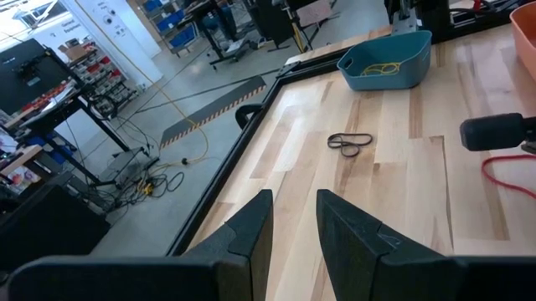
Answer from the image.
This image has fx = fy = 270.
- lateral/vertical alignment correction for the orange basket at (522,34)
Answer in a sentence.
- The planar move that aligns the end effector with the orange basket at (522,34) is 31.7 cm to the right and 8.1 cm up.
- Advance the TCP 60 cm along its approach direction: would it remain short of the orange basket at (522,34)? True or false?
- False
